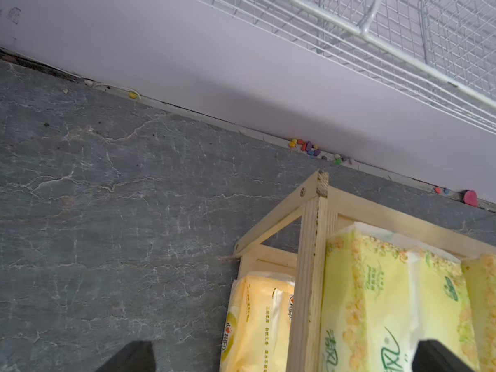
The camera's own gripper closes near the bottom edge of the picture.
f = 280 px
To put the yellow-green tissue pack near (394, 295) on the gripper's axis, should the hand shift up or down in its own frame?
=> down
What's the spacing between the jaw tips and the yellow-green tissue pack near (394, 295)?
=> 9.0cm
